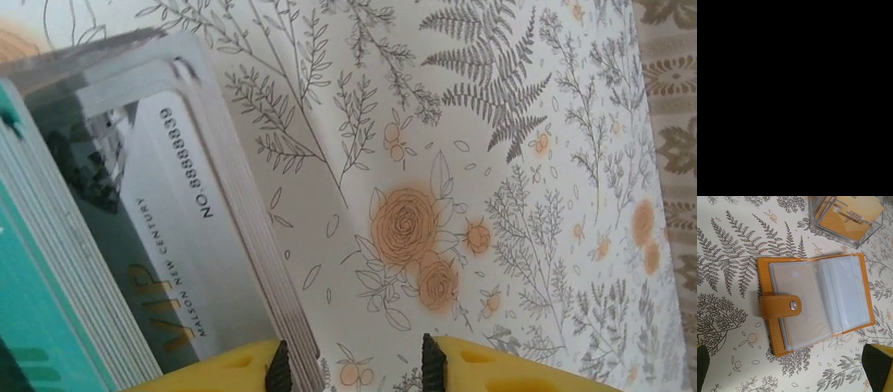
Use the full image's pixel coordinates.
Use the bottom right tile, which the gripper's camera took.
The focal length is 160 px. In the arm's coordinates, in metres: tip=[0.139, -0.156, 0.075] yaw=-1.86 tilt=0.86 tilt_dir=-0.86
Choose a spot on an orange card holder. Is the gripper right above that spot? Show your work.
Orange card holder: at (815, 304)
Going straight down, the gripper lands at: (747, 345)
Offset right in the image ≈ 0.076 m
Offset up in the image ≈ 0.043 m
Image right, in the arm's axes = (cos(yaw), sin(yaw)) = (cos(-1.86), sin(-1.86)) = (-0.285, -0.958)
Image up, in the arm's axes = (-sin(yaw), cos(yaw)) = (0.958, -0.285)
Move = offset right · image right + offset up · image up = 0.076 · (-0.285, -0.958) + 0.043 · (0.958, -0.285) = (0.020, -0.085) m
Goal = tip + move = (0.139, -0.156) + (0.020, -0.085) = (0.159, -0.241) m
Distance to move = √(0.020² + (-0.085)²) = 0.087 m
Lined up (within 0.02 m)? 0.087 ≥ 0.02, so no
